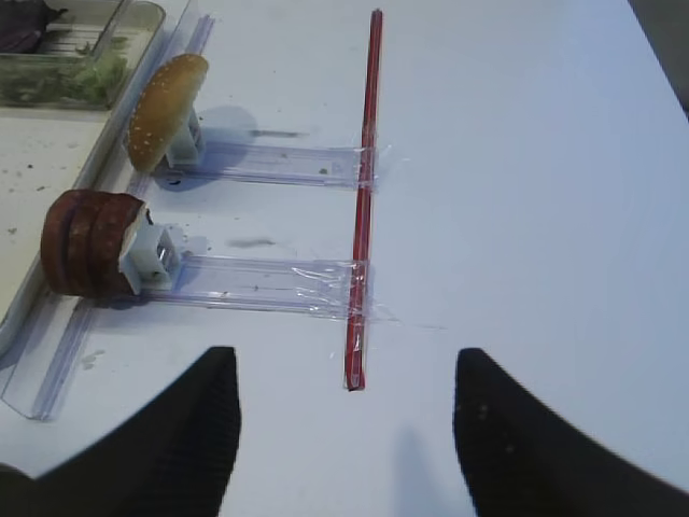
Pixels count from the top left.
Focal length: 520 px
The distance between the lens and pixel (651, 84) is 47.8 centimetres.
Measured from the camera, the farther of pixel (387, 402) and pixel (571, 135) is pixel (571, 135).
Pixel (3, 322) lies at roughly 29.5 centimetres from the camera.
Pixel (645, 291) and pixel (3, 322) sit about 38.7 centimetres from each other.
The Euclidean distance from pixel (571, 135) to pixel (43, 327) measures 40.8 centimetres.
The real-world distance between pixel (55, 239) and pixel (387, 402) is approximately 20.2 centimetres.
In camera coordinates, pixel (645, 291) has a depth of 34.3 centimetres.
